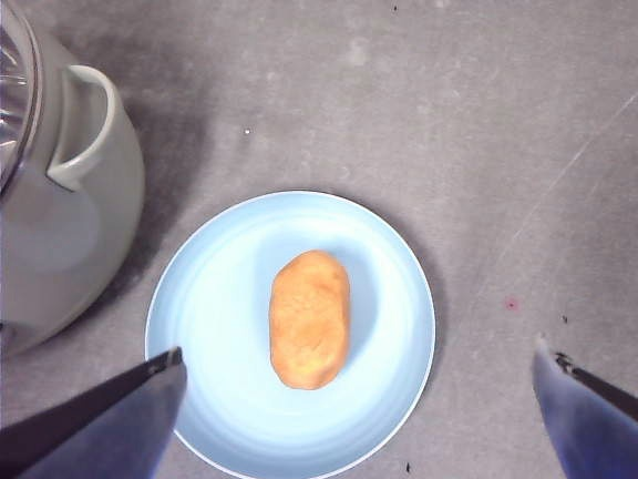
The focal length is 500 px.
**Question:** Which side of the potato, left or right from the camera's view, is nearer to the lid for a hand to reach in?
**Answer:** left

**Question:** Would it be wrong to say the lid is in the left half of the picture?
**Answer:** no

